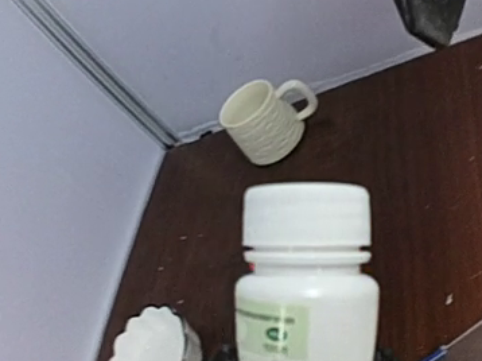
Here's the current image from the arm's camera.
**Suppose the length of the mug minus the length of the white cap near <288, 214> came out above zero. Must something have gone wrong?**
No

**Would a student be correct in claiming the camera is closer to the mug than to the white cap near <288, 214>?**
No

**If the white cap near <288, 214> rested centered on top of the mug, would it hide the mug from a camera looking straight down?**
No

**Reading the photo as a north-up map, which of the mug or the white cap near <288, 214> would you reach first when walking in from its southern edge?**
The white cap

